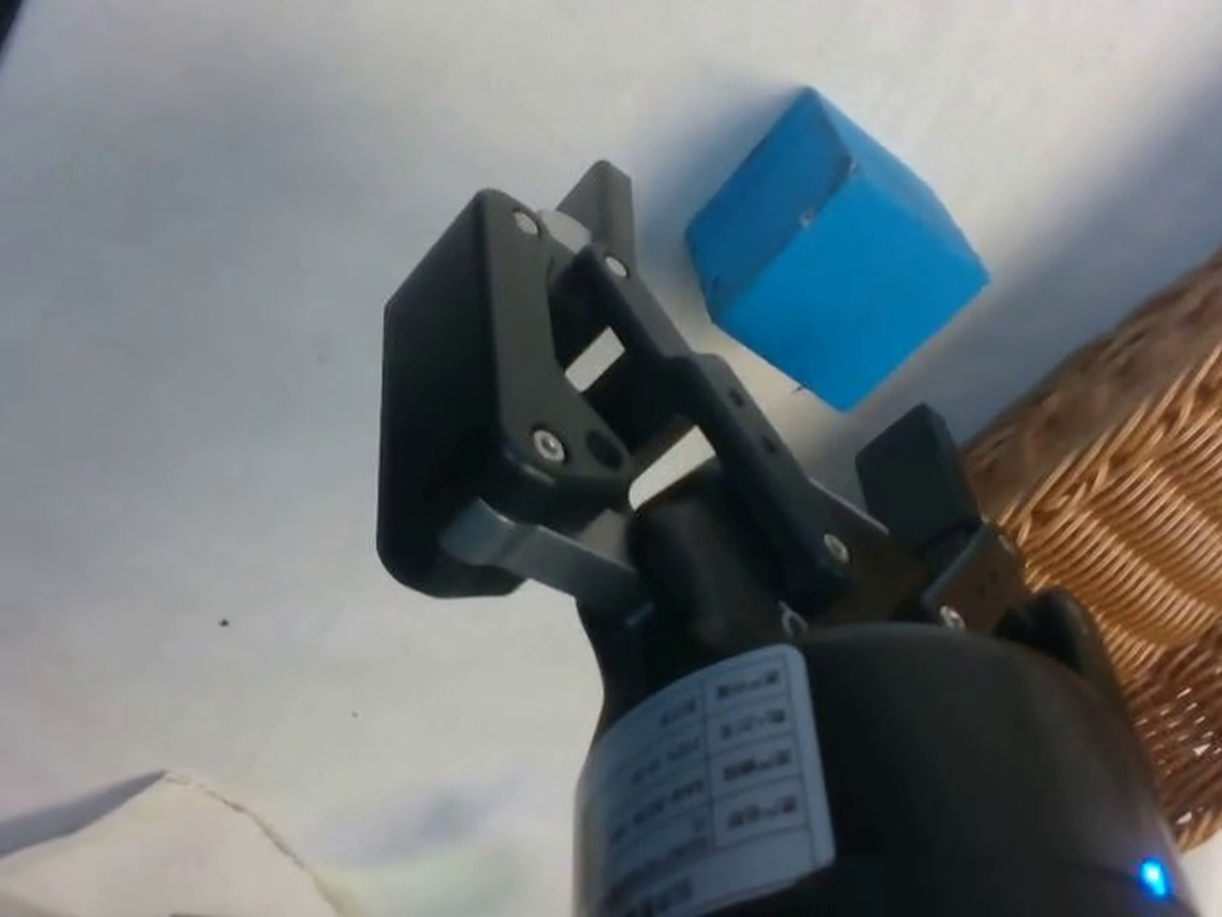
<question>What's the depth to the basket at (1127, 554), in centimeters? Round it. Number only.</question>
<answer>40</answer>
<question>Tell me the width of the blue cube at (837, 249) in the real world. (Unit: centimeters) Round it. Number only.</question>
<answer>7</answer>
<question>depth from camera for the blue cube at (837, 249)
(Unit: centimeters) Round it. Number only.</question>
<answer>27</answer>
